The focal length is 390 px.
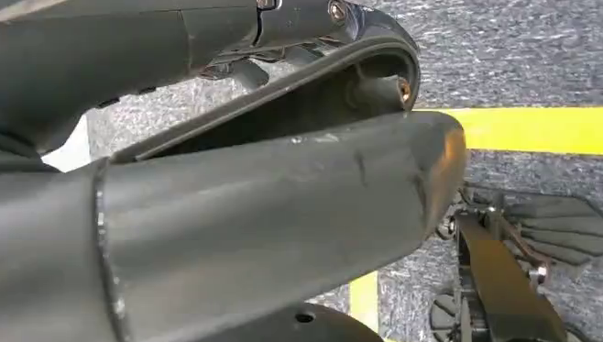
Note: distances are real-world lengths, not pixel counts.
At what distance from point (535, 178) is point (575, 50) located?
18.3 cm

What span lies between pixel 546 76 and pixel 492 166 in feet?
0.491

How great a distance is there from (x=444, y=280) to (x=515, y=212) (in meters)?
0.203

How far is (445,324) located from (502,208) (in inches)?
10.36

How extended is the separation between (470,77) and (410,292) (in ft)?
1.375

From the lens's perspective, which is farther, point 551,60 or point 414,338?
point 414,338

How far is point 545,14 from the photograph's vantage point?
1.685 ft

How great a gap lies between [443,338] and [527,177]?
13.88 inches

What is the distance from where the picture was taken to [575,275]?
55.6cm

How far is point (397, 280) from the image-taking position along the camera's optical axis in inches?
30.50

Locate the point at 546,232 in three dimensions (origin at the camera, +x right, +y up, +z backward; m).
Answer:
(0.356, -0.089, -0.558)

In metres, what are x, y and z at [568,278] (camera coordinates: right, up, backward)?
(0.391, -0.157, -0.563)

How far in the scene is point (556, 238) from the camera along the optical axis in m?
0.550

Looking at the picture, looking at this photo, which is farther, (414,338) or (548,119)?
(414,338)

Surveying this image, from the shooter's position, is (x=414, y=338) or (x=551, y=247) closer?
(x=551, y=247)

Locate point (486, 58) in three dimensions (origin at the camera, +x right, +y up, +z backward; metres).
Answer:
(0.278, 0.170, -0.573)

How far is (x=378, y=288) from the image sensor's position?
0.804 metres

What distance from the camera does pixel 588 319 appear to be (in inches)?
22.07

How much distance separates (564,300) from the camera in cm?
57.3

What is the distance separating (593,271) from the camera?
1.776 ft

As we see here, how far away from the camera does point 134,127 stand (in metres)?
1.264
